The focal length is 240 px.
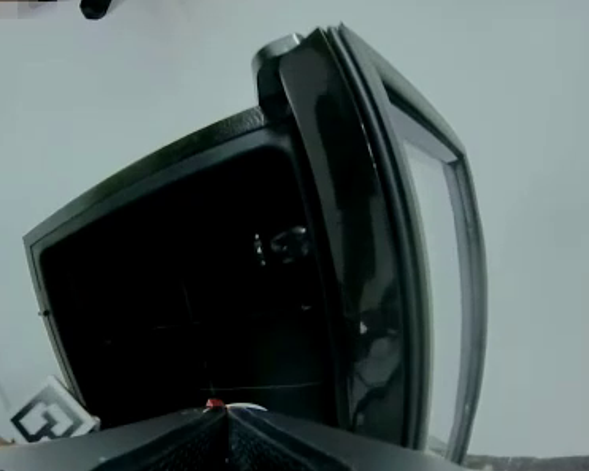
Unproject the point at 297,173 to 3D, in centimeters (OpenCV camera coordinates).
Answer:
(0.3, -4.3, 17.3)

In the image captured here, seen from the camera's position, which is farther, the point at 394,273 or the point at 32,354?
the point at 32,354

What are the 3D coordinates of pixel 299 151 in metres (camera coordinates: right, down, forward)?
(0.005, -0.058, 0.171)

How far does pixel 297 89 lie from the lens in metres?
0.132

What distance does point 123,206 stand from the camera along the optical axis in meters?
0.187

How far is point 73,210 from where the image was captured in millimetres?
191

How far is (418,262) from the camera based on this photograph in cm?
11.4

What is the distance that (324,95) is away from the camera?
122mm

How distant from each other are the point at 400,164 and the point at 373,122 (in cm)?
2.2

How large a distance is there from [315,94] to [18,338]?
75.2 centimetres

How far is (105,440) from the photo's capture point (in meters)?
0.040

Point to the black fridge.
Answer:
(180,289)

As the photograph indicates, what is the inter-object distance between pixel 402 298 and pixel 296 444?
0.272 feet

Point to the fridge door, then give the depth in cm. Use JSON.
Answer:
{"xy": [386, 241], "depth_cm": 11.7}

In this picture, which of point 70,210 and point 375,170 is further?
point 70,210

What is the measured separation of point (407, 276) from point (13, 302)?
0.759 meters

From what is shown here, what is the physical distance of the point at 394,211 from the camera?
0.374 feet

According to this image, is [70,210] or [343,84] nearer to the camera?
[343,84]

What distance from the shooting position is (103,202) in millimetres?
188
